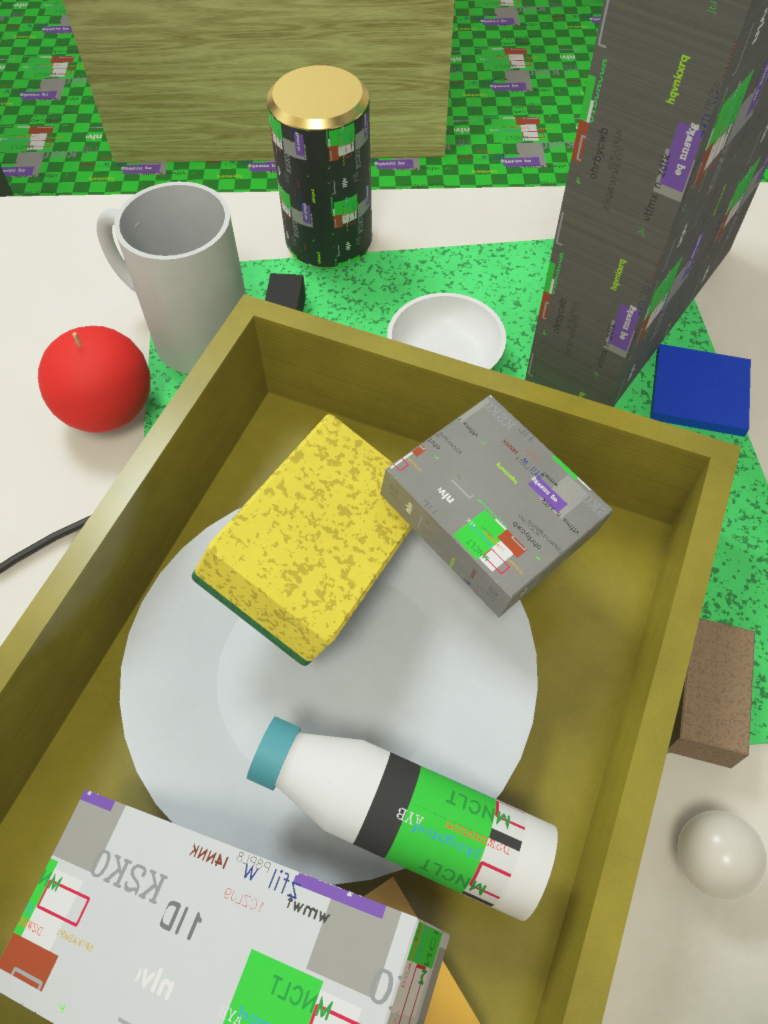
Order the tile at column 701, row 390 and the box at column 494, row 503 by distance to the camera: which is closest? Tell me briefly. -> That would be the box.
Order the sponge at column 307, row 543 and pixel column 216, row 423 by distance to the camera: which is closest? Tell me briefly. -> That would be the sponge at column 307, row 543.
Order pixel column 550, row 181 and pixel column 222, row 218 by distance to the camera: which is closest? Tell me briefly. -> That would be pixel column 222, row 218.
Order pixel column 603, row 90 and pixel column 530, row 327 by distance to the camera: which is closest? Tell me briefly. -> That would be pixel column 603, row 90.
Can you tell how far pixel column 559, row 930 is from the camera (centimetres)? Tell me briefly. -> It's roughly 39.8 centimeters from the lens.
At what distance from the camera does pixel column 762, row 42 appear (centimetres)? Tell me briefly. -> 37.8 centimeters.
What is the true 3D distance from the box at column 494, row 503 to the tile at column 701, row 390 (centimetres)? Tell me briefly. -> Roughly 22.0 centimeters.
